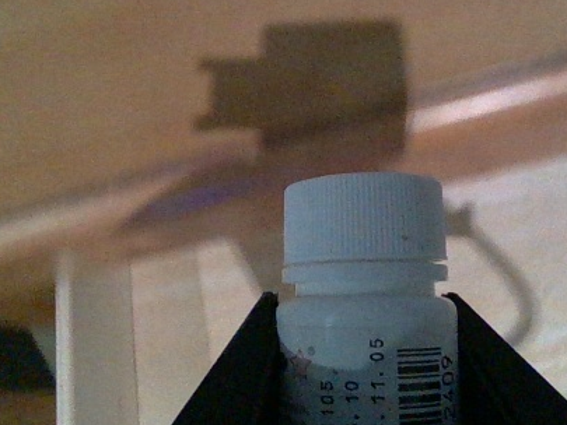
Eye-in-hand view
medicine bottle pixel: column 364, row 218
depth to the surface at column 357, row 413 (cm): 8
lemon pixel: No lemon in this image
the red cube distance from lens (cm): Not found
